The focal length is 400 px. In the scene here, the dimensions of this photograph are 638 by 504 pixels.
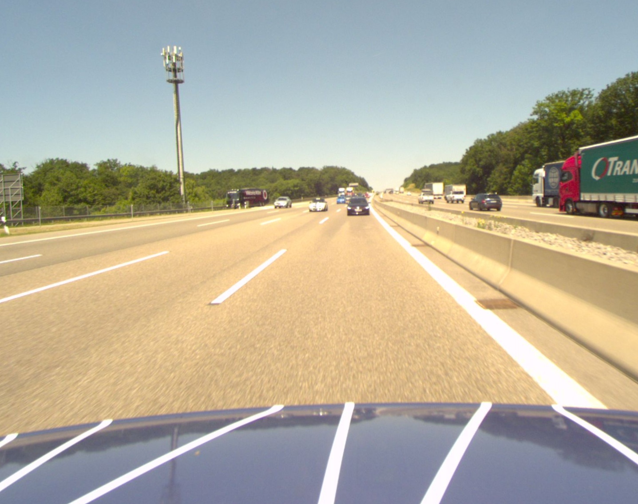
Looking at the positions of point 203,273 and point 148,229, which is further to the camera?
point 148,229

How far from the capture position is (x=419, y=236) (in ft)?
45.1

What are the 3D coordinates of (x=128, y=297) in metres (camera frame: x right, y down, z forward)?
(-3.30, 0.74, 7.51)

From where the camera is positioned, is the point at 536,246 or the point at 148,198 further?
the point at 148,198

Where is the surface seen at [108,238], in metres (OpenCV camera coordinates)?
(-9.38, -0.72, 19.02)

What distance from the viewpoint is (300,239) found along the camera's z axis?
16.1 metres

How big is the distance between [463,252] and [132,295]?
6482 millimetres

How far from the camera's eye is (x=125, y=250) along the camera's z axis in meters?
14.3

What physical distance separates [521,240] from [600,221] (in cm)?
1502

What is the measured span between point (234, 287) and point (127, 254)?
6.82 m

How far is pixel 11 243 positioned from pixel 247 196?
5481 cm

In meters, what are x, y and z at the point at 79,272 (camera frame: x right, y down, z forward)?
(-5.64, 0.42, 10.25)

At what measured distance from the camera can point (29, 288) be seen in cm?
864

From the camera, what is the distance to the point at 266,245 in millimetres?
14418

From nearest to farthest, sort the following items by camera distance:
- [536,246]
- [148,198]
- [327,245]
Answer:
[536,246] → [327,245] → [148,198]

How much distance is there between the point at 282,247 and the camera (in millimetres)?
13608

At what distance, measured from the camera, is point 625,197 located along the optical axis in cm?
1851

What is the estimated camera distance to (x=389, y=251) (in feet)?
38.9

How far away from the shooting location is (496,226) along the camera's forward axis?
10171mm

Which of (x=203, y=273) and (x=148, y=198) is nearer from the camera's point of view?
(x=203, y=273)

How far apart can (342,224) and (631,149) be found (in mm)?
14816

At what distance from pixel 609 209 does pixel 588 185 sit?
227 cm

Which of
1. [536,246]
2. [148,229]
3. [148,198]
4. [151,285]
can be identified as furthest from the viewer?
[148,198]
